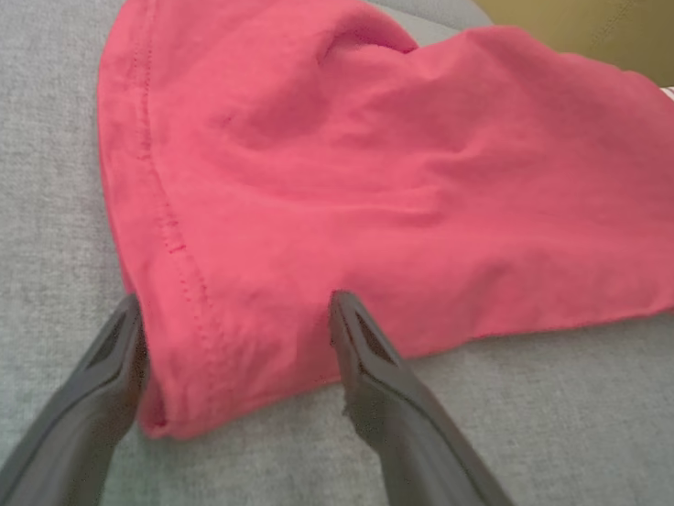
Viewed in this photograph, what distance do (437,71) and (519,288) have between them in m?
0.094

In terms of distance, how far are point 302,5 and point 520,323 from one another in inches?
5.84

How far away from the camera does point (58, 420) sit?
6.1 cm

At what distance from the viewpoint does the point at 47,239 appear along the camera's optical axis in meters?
0.102

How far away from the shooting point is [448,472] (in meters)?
0.067

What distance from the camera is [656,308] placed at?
0.197 meters

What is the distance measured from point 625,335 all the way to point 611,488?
0.070 meters

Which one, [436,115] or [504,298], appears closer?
[504,298]

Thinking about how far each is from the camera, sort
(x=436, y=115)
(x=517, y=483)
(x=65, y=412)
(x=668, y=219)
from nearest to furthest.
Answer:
(x=65, y=412)
(x=517, y=483)
(x=436, y=115)
(x=668, y=219)

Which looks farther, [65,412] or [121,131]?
[121,131]

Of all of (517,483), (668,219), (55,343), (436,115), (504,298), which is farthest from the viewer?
(668,219)

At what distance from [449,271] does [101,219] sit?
104 millimetres

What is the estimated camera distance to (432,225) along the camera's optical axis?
0.169m

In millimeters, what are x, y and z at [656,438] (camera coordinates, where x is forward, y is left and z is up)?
(175, -110, -65)

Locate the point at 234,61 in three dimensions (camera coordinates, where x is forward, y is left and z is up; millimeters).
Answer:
(165, 38, 71)

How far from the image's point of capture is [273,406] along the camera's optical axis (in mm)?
108

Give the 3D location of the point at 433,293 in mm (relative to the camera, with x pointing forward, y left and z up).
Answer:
(142, -28, -12)

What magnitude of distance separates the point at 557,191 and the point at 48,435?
211 millimetres

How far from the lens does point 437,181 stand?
183mm

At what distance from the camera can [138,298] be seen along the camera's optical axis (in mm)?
95

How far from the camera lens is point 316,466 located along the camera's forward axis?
106mm

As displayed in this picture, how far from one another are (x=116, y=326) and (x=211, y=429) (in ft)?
0.103

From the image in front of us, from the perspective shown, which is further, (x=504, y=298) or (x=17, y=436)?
(x=504, y=298)
